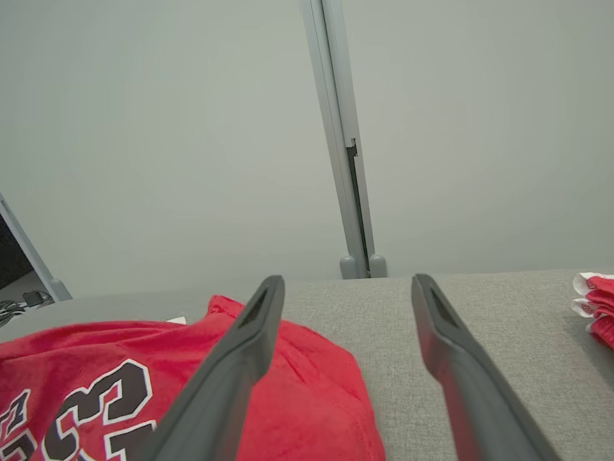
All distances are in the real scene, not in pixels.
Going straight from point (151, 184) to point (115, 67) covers 25 cm.
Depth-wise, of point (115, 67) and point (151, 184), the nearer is point (115, 67).
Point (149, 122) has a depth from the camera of 71 cm.
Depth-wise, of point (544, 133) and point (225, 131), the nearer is point (544, 133).
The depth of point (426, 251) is 66 cm.
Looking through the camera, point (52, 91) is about 74 cm away.
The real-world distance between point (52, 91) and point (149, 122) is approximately 25 cm.
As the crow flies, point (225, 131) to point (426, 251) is 50 cm.
